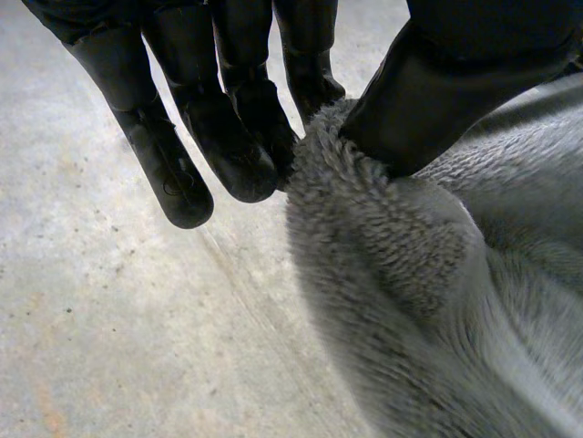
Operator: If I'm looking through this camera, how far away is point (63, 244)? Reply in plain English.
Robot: Point (63, 244) is at a depth of 65.9 centimetres.
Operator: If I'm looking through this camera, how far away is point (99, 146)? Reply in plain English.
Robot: Point (99, 146) is at a depth of 77.4 centimetres.
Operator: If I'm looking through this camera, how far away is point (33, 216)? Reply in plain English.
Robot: Point (33, 216) is at a depth of 67.6 centimetres.
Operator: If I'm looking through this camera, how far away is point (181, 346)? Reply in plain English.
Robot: Point (181, 346) is at a depth of 61.2 centimetres.
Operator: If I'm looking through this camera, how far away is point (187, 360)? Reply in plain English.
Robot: Point (187, 360) is at a depth of 60.3 centimetres.
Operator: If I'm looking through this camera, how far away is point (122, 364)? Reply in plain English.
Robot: Point (122, 364) is at a depth of 58.1 centimetres.
